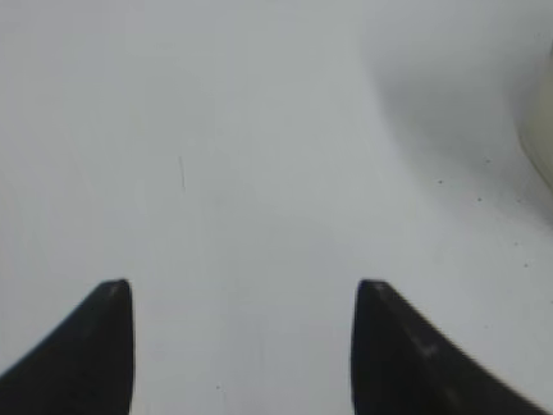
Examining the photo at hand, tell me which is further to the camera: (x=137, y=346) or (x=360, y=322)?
(x=137, y=346)

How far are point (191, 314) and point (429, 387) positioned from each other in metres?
0.326

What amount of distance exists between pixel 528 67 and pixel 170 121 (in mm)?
307

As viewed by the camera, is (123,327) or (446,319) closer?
(123,327)

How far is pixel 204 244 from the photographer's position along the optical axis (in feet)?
1.422

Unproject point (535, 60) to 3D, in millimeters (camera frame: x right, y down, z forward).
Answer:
(222, -127, 558)

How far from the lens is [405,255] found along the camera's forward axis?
429mm

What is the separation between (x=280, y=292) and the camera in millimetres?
410

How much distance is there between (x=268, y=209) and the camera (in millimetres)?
453

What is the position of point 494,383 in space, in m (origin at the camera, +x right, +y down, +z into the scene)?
(0.028, 0.023, 0.088)

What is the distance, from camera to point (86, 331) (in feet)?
0.311

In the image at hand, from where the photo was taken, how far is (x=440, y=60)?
0.559 metres

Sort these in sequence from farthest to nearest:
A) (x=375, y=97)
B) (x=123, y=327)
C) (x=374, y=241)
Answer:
(x=375, y=97) > (x=374, y=241) > (x=123, y=327)

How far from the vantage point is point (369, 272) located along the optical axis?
42.0cm

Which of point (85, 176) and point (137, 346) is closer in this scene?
point (137, 346)

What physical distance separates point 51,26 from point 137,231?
0.282m

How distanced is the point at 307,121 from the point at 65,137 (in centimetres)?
19.8

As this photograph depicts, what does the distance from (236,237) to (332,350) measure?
10.1 cm

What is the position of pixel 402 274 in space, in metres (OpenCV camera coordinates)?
(0.081, 0.043, 0.420)

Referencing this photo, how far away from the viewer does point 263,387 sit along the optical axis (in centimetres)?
37.1

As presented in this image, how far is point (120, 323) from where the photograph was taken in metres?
0.107

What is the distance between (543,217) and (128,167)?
0.299m

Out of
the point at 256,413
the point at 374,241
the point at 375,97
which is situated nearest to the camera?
the point at 256,413
